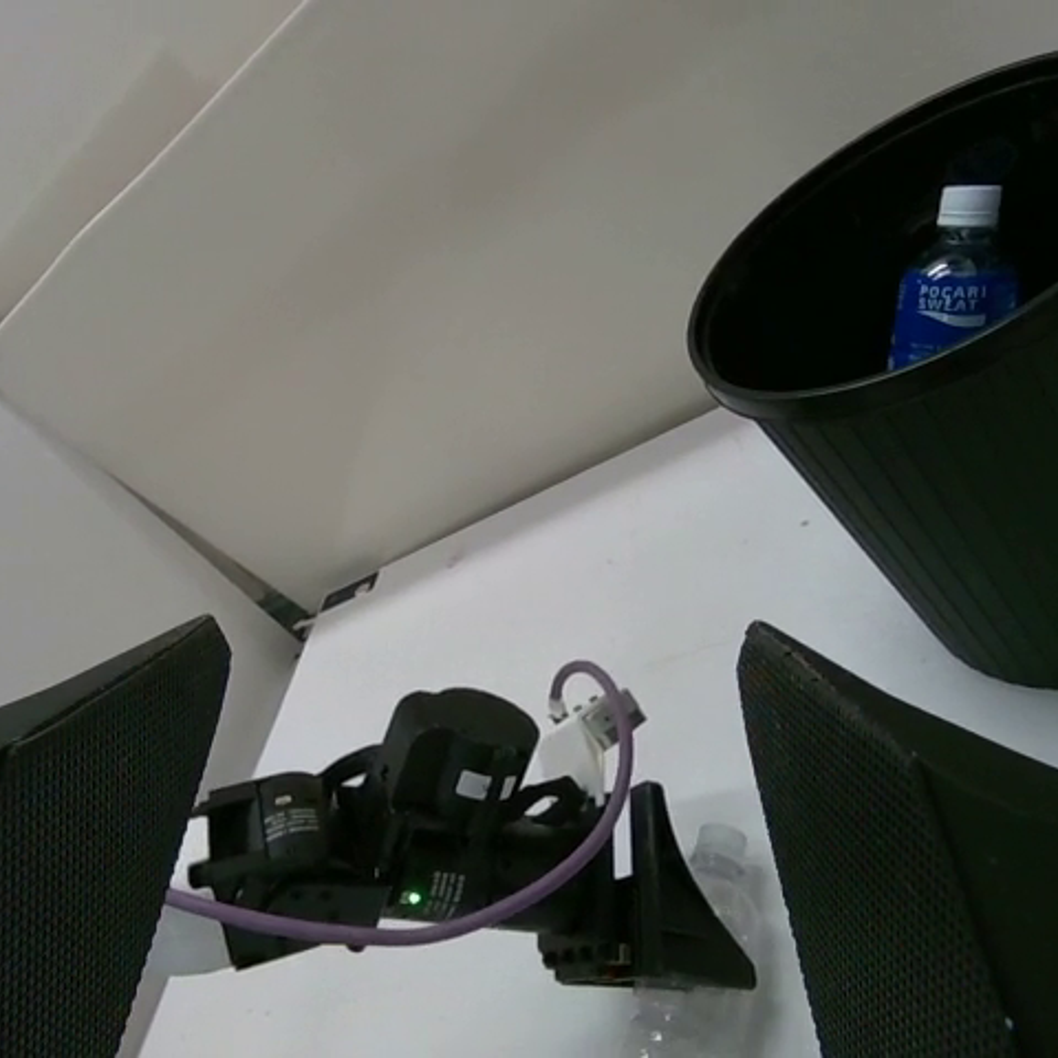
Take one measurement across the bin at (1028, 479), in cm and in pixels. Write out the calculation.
Actual size ≈ 31.8 cm
Edges: (955, 89), (955, 653)
Size in the image = 653 - 89 = 564 px
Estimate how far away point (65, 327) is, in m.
0.95
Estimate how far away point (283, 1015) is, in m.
0.74
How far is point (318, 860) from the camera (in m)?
0.39
